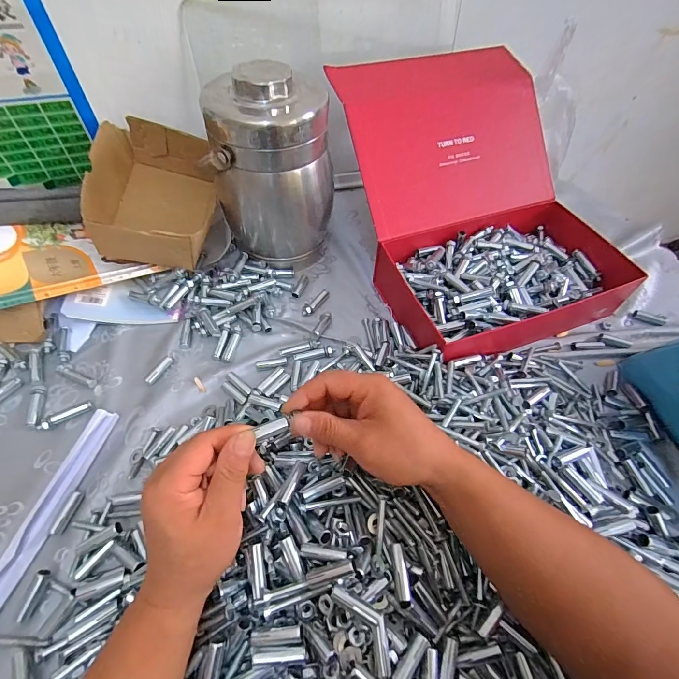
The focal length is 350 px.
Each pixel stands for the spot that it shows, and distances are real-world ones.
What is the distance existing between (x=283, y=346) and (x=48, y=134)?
45.3cm

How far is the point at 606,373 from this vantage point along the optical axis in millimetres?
460

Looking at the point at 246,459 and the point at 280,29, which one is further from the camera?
the point at 280,29

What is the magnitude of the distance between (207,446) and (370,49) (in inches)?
26.46

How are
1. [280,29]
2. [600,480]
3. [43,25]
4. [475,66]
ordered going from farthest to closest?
1. [280,29]
2. [475,66]
3. [43,25]
4. [600,480]

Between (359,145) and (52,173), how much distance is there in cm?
46.9

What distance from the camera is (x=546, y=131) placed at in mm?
601

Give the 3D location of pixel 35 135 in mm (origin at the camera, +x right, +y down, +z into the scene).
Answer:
(-427, -287, 497)

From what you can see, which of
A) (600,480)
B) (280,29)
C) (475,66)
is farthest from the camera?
(280,29)

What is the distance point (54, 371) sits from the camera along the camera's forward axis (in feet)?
1.43

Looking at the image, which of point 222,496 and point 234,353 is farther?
point 234,353

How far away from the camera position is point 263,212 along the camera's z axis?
485 millimetres

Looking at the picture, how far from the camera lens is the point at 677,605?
9.45 inches

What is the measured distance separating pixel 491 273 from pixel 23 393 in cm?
59.9

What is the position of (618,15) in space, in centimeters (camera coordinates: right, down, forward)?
(64.4, -74.7, 83.0)

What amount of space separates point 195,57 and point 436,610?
0.70m

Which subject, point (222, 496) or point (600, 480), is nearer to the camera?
point (222, 496)

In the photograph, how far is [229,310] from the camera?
0.48 meters

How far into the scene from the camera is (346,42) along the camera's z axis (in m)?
0.59

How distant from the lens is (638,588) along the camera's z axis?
0.787 feet

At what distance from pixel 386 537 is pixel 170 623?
0.567 ft

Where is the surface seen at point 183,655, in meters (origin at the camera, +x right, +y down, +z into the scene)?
(-0.110, 0.223, 0.246)

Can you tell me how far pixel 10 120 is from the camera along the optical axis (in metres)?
0.47
